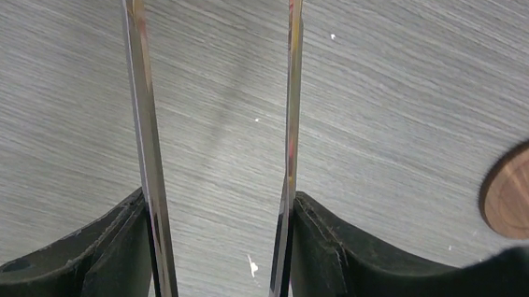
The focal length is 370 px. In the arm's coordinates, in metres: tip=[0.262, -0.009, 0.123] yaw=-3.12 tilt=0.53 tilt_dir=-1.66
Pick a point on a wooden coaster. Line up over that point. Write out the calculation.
Wooden coaster: at (505, 190)
Going straight down, the gripper lands at: (213, 124)
Offset right in the picture: about 0.226 m
Offset up in the picture: about -0.056 m
Picture right, in the arm's axes = (cos(yaw), sin(yaw)) = (cos(-3.12), sin(-3.12)) = (-1.000, -0.022)
Picture up, in the arm's axes = (-sin(yaw), cos(yaw)) = (0.022, -1.000)
Move = offset right * picture right + offset up * picture up = 0.226 * (-1.000, -0.022) + (-0.056) * (0.022, -1.000) = (-0.227, 0.051) m
New position = tip + move = (0.262, -0.009) + (-0.227, 0.051) = (0.035, 0.042) m
Distance to move = sqrt((-0.227)^2 + 0.051^2) = 0.233 m
Lined up to begin with (within 0.02 m)? 0.233 >= 0.02, so no
